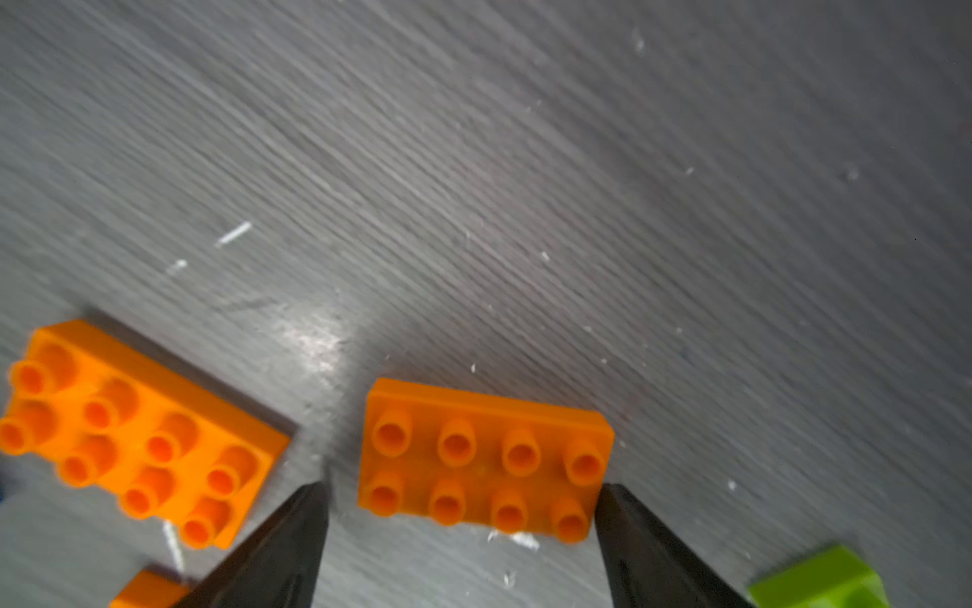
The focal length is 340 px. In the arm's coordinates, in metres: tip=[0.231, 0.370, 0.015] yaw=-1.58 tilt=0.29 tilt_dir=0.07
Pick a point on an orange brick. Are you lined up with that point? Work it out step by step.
Orange brick: at (484, 463)
Where the gripper would land: (474, 500)
Offset right in the picture ≈ 0.002 m
Offset up in the picture ≈ 0.017 m
Picture right, in the arm's axes = (cos(yaw), sin(yaw)) = (cos(-1.58), sin(-1.58)) = (-0.009, -1.000)
Picture up, in the arm's axes = (-sin(yaw), cos(yaw)) = (1.000, -0.009)
Move = offset right × picture right + offset up × picture up = 0.002 × (-0.009, -1.000) + 0.017 × (1.000, -0.009) = (0.017, -0.002) m
Target = tip + move = (0.231, 0.370) + (0.017, -0.002) = (0.248, 0.368) m
Length of the move = √(0.017² + (-0.002)²) = 0.017 m
Lined up (within 0.02 m)? 0.017 < 0.02, so yes
